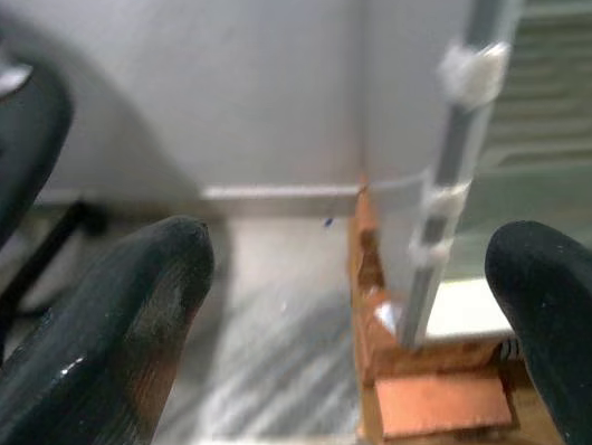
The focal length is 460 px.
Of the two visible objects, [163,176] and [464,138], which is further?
[163,176]

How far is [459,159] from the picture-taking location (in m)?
0.36

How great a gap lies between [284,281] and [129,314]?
0.92 m

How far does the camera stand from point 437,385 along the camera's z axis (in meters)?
0.75

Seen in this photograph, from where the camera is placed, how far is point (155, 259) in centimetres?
7.5

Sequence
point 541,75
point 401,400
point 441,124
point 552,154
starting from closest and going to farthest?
point 441,124 < point 552,154 < point 541,75 < point 401,400

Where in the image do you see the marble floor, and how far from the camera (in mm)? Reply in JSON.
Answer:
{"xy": [275, 309], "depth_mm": 935}

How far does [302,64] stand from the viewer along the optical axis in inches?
31.37

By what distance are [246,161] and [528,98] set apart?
576 mm

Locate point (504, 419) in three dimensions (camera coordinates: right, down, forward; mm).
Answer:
(332, 315, 704)

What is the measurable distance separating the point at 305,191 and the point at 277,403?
1.439 ft

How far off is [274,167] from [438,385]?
0.53 metres

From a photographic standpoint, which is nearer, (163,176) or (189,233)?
(189,233)

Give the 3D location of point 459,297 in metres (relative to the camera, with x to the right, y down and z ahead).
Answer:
(0.237, 0.110, 0.647)

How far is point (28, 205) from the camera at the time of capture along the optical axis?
1.925 ft

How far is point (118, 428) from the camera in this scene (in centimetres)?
6.5

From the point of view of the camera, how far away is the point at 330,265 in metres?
0.99

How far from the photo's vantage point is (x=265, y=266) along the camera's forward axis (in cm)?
99.8
